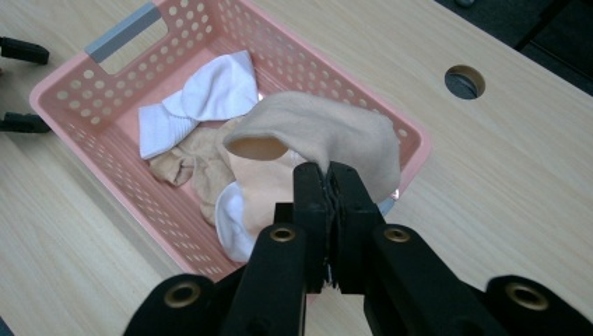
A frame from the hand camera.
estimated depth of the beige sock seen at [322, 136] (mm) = 126
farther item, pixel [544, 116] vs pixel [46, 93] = pixel [544, 116]
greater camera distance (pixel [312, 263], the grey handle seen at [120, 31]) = grey handle seen at [120, 31]
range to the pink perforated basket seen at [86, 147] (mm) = 264
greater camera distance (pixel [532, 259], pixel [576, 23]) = pixel [576, 23]
